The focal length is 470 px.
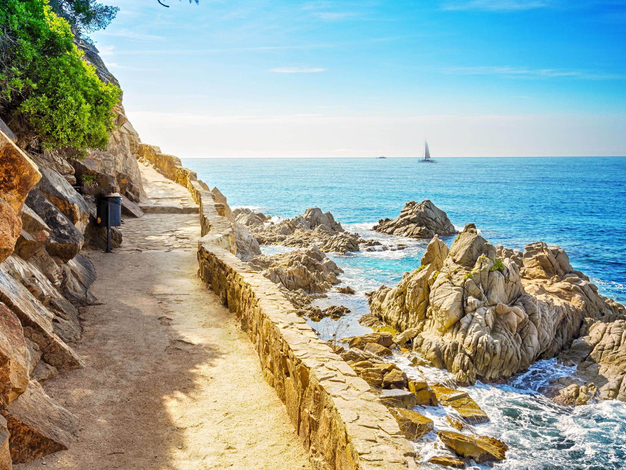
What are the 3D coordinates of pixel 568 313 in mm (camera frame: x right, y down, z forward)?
(8402, 2569, 15338)

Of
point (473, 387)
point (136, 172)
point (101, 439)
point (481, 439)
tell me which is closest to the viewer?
point (101, 439)

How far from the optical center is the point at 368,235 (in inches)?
1518

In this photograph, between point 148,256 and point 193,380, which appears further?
point 148,256

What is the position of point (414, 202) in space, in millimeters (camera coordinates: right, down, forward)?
(8786, -2801, 40201)

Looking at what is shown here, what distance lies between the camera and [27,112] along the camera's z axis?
9.26m

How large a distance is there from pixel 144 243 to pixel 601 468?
41.1ft

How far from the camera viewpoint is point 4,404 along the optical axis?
155 inches

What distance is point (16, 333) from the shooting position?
14.9ft

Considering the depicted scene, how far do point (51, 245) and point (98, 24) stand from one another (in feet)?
77.1

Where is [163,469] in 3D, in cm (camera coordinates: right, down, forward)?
(-142, 223, 441)

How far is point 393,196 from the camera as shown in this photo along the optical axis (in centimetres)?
7701

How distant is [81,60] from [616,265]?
3139 cm

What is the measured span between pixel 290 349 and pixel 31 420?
258 centimetres

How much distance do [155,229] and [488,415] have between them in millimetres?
11199

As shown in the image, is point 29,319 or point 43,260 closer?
point 29,319

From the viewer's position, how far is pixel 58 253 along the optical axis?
803cm

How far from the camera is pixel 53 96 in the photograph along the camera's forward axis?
950 centimetres

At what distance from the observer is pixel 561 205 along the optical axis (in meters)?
61.9

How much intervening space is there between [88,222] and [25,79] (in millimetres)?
4095

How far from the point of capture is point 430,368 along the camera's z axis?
13.8 meters

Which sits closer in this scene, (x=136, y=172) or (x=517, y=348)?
(x=517, y=348)

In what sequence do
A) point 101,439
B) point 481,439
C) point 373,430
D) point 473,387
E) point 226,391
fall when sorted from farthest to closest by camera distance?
point 473,387, point 481,439, point 226,391, point 101,439, point 373,430
